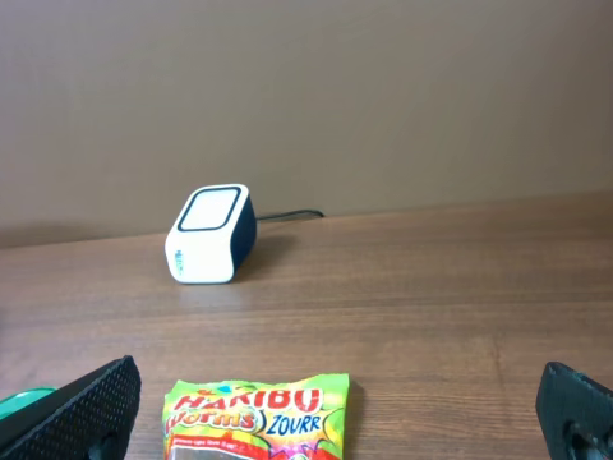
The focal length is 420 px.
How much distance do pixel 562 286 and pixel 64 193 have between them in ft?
2.44

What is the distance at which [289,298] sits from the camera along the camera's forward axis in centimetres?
46.7

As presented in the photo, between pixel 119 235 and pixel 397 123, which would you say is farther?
pixel 119 235

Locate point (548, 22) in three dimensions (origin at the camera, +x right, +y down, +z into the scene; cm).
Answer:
(29.0, -24.9, 47.0)

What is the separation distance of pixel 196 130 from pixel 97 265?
252mm

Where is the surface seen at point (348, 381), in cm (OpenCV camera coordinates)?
(3.3, 11.7, 31.7)

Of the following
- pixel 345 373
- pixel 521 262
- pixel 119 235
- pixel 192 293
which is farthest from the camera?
pixel 119 235

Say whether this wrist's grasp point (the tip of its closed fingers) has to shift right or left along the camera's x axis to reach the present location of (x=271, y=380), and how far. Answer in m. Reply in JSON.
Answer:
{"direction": "left", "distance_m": 0.036}

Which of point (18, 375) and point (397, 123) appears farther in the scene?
point (397, 123)

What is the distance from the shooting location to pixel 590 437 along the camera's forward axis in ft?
0.24

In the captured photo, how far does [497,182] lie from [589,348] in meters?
0.31

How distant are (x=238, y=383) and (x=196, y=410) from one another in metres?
0.04

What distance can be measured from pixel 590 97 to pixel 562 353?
0.36m

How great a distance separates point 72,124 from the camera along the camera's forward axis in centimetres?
65.5

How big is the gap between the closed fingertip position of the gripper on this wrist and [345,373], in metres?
0.27

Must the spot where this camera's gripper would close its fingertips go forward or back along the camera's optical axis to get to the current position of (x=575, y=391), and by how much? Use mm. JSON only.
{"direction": "back", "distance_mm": 18}

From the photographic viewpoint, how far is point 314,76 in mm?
553

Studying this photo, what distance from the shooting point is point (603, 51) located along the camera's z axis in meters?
0.47

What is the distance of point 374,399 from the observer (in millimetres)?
317

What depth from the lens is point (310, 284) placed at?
0.48 metres

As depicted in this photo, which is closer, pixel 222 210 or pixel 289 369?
pixel 289 369

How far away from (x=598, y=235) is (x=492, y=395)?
285mm

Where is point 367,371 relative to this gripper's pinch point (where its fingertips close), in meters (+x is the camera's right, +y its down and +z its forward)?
(0.044, 0.084, 0.249)

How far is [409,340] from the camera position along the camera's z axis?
0.37m

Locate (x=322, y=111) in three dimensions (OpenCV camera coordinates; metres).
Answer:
(0.023, -0.164, 0.574)

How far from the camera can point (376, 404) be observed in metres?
0.31

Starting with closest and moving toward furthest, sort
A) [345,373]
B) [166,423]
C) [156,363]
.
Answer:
1. [166,423]
2. [345,373]
3. [156,363]
